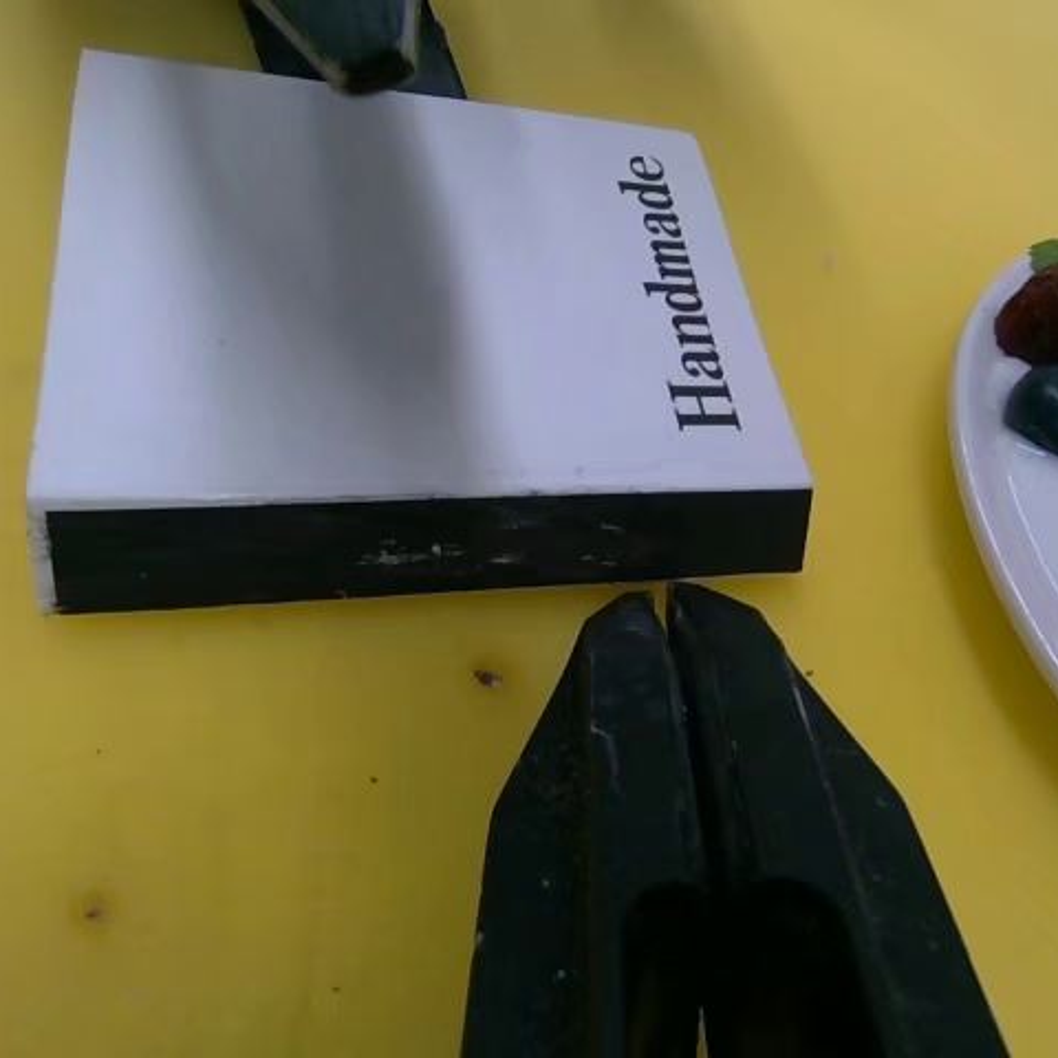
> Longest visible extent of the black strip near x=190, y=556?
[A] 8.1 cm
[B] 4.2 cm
A
